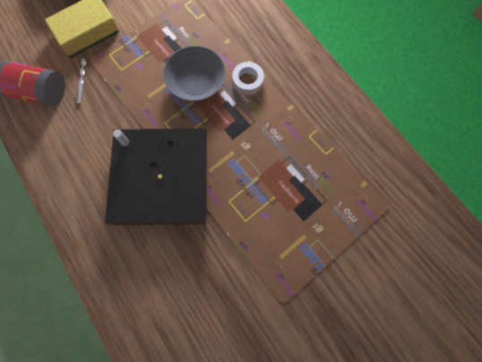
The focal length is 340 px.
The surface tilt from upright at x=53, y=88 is 0 deg.
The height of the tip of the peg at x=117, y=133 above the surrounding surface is 4.0 centimeters.
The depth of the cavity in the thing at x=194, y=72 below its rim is 2.6 centimeters.
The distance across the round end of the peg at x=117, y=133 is 1.1 centimeters.
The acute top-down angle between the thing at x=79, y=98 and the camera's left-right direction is 88 deg.
